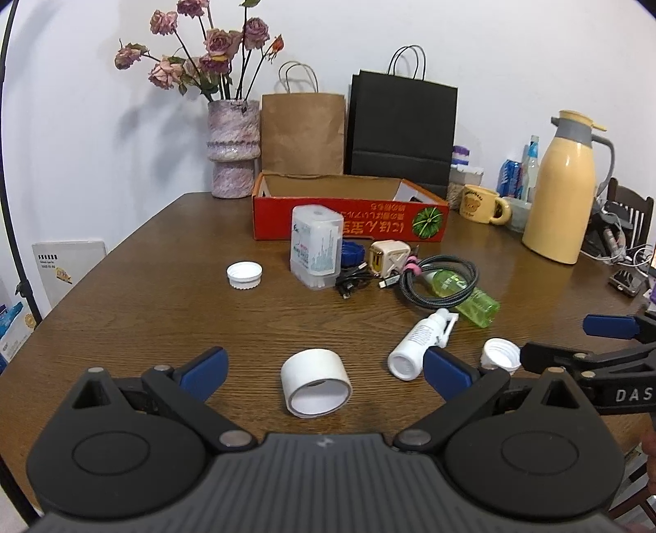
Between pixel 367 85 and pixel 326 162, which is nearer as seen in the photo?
pixel 367 85

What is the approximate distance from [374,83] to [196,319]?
24.60 inches

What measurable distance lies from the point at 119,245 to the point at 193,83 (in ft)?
1.296

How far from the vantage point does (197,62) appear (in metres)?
0.551

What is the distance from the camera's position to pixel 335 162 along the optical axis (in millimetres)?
714

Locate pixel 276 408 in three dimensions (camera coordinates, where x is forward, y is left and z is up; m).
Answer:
(0.201, 0.036, -0.095)

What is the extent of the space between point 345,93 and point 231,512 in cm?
83.7

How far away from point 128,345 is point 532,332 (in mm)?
425

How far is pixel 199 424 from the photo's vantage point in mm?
62

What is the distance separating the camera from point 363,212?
18.48 inches

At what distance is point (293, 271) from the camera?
374 millimetres

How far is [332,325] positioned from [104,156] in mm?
891

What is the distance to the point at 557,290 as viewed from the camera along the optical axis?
38.7 cm

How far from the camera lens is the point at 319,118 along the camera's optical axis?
26.45 inches

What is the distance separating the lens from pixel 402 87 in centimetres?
60.5

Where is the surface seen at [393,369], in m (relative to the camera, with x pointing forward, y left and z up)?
(0.233, -0.053, -0.076)

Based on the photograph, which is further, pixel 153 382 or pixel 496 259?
pixel 496 259

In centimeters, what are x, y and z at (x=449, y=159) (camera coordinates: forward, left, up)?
(68.1, -30.7, 28.5)

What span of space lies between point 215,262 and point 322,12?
705 millimetres

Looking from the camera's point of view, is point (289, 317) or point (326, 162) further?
point (326, 162)

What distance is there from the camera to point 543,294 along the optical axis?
37.3 centimetres

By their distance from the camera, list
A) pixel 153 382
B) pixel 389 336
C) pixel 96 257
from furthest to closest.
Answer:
pixel 96 257 → pixel 389 336 → pixel 153 382

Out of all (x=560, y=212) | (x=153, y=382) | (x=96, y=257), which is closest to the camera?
(x=153, y=382)
